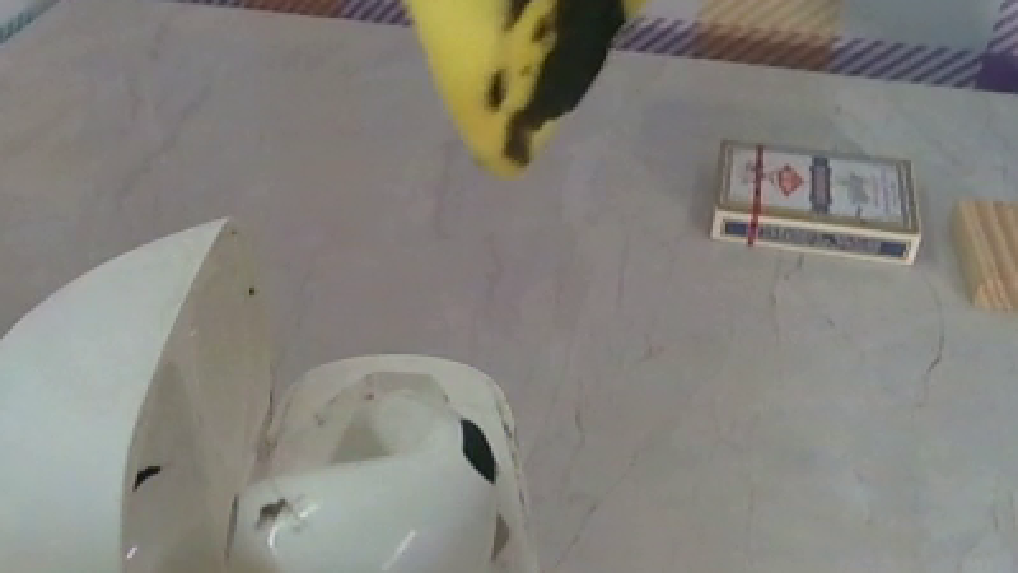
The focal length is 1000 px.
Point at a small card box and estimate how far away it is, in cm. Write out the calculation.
Location: (805, 199)
Endpoints: (719, 191), (916, 214)
Size in pixels = sqrt((916 - 719)**2 + (214 - 191)**2) = 198 px
Actual size ~ 8.6 cm
Depth = focal length * actual size / size in pixels = 1000 * 8.6 / 198 = 43.4 cm
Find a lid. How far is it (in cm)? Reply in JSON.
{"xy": [110, 421], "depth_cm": 5.6}
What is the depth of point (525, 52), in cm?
6.4
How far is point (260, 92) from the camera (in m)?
0.61
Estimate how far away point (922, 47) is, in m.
0.63
